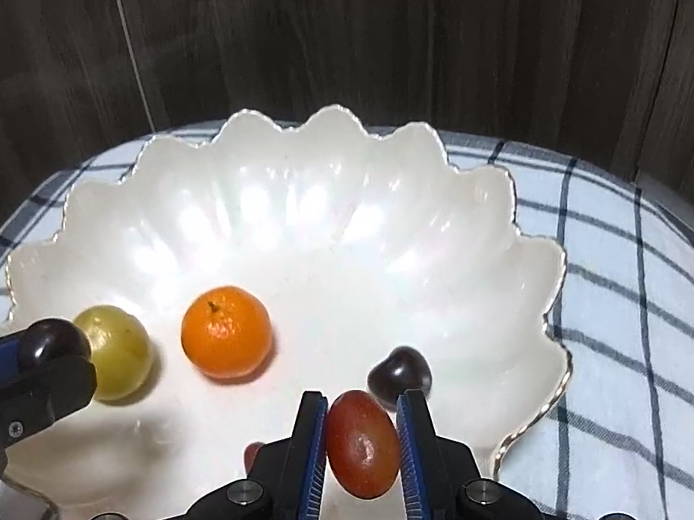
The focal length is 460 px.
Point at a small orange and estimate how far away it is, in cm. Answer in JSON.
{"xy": [224, 326], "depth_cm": 20.8}
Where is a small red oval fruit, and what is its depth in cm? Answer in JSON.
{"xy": [361, 435], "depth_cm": 11.2}
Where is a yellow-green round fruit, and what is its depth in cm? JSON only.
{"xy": [120, 347], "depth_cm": 19.6}
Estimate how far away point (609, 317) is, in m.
0.242
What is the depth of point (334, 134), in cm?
28.9
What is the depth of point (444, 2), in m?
0.584
